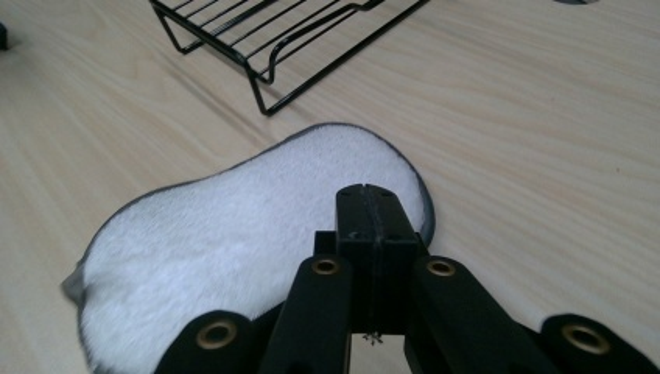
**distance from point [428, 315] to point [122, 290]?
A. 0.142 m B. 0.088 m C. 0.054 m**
A

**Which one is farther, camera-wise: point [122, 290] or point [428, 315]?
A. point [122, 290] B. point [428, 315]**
A

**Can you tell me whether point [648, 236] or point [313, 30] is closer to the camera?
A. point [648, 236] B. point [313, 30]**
A

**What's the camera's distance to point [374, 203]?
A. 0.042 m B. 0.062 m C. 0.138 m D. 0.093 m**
D

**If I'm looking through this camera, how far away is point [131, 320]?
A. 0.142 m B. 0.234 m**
A

